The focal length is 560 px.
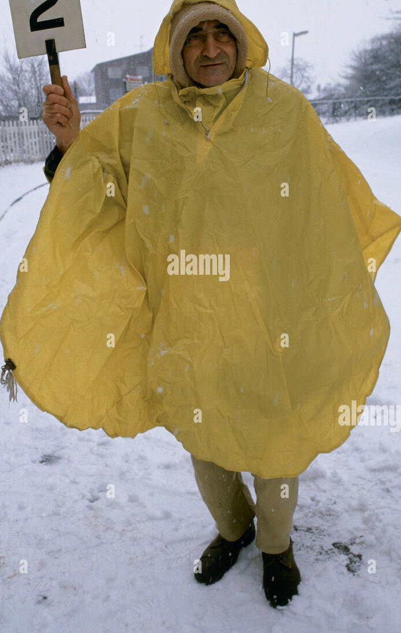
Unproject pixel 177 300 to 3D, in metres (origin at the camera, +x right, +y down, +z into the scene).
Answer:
(-0.08, -0.06, 2.04)

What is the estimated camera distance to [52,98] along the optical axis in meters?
2.09

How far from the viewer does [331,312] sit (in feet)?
6.74

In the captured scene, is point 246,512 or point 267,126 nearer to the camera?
point 267,126

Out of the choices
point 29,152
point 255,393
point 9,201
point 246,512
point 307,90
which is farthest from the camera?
point 307,90

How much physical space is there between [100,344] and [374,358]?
1067 mm

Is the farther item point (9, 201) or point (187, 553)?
point (9, 201)

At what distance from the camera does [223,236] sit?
6.48 ft

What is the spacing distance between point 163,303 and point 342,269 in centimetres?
68

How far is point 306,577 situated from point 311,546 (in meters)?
0.19

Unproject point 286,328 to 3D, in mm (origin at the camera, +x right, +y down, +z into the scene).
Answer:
(305, 44, 1990)

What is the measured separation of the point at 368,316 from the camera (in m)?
2.15

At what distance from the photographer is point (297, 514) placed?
2.76 metres

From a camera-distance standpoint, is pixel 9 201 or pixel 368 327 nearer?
pixel 368 327

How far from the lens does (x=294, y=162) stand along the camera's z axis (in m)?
2.01

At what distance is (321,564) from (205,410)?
97 centimetres

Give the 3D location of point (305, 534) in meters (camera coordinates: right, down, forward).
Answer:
(0.48, 1.00, 2.62)

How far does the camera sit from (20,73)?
92.9 ft

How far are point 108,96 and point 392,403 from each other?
5808 cm

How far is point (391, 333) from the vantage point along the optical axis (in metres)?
4.55

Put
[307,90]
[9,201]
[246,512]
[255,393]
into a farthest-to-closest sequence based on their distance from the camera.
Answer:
1. [307,90]
2. [9,201]
3. [246,512]
4. [255,393]

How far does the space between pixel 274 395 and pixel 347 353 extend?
1.09 ft

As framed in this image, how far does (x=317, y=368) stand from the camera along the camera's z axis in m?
2.03
